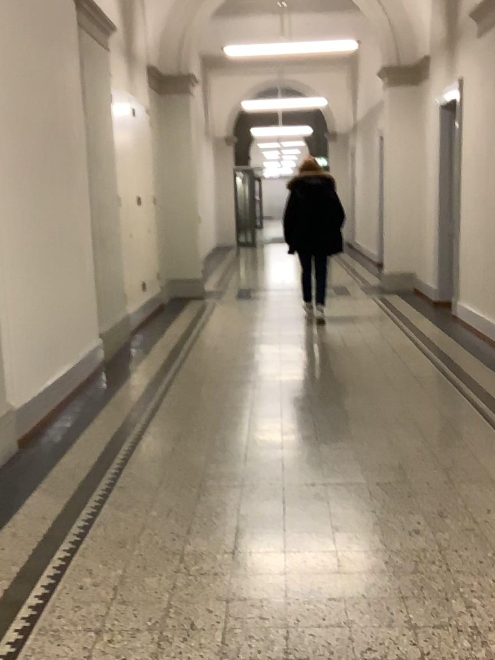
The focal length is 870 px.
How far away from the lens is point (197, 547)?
3480mm

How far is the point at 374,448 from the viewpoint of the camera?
182 inches

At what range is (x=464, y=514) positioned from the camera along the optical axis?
375 centimetres

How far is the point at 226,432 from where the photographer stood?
4.97m

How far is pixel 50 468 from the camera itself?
4.45 metres

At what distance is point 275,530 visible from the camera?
3.63 meters

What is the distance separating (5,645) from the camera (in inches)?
108

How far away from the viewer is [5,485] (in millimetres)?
4233

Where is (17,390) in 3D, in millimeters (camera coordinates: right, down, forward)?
(-1315, 349, 4994)

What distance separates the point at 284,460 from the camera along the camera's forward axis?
4.48 metres

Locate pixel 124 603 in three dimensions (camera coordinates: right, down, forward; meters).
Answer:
(-0.42, 0.94, 3.00)
